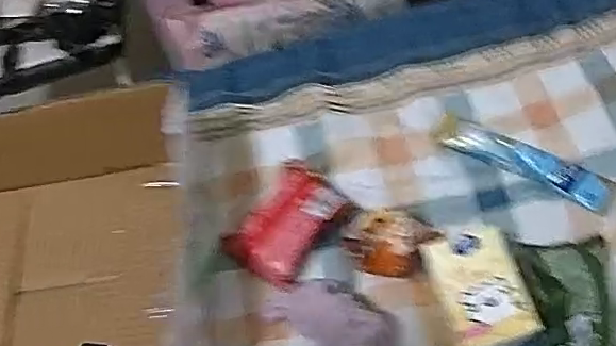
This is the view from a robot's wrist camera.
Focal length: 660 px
Query: To reach the orange snack wrapper at (395, 245), which way would the green pouch at (576, 307) need to slide across the image, right or left?
Result: left
Query: right or left: to end up in the horizontal centre of the frame, which way does the yellow tissue pack at (482, 298) move?
Result: left
Query: In which horizontal direction must the blue tube at (533, 163) be translated to be centred in the frame?
Result: left
